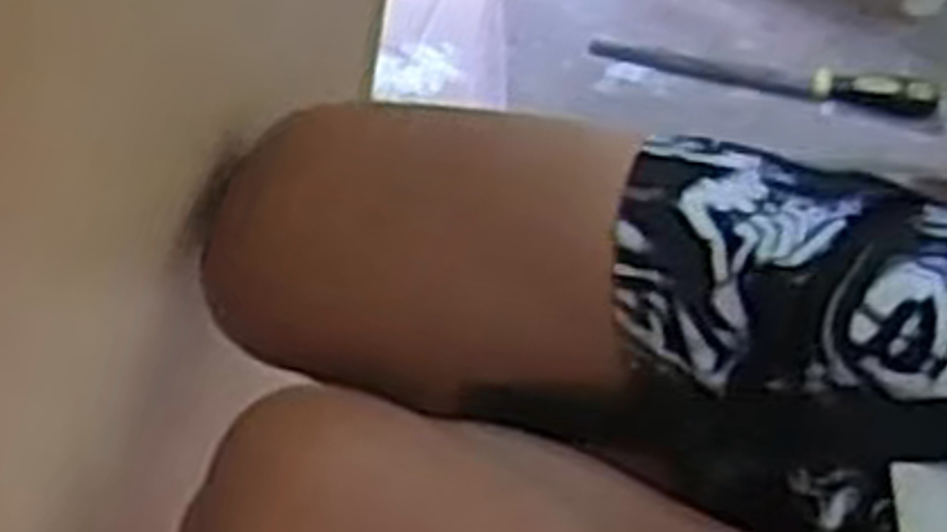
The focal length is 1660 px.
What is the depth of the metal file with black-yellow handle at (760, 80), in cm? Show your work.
Edge pixels: (591, 55), (940, 100)
Actual size ≈ 29.5 cm
Size in the image = √((940 − 591)² + (100 − 55)²) = 352 px
Depth = focal length × actual size / size in the image = 1660 × 29.5 / 352 = 139.1 cm
